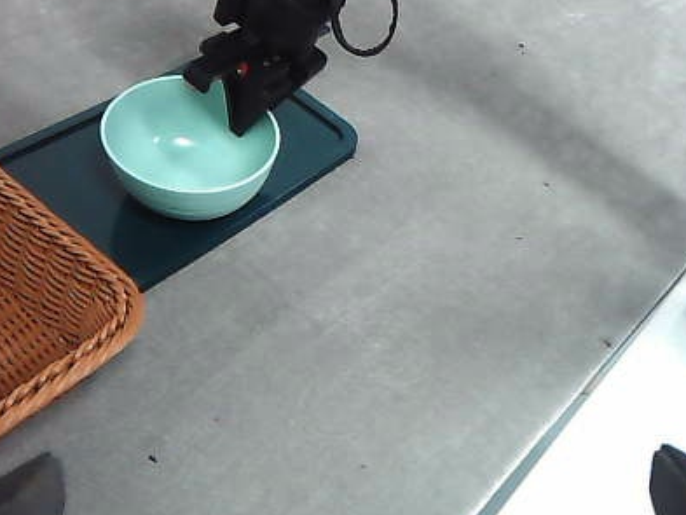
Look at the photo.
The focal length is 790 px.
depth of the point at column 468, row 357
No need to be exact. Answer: 0.53 m
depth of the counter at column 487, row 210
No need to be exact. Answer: 0.63 m
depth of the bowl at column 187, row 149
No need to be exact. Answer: 0.60 m
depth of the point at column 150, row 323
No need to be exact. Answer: 0.51 m
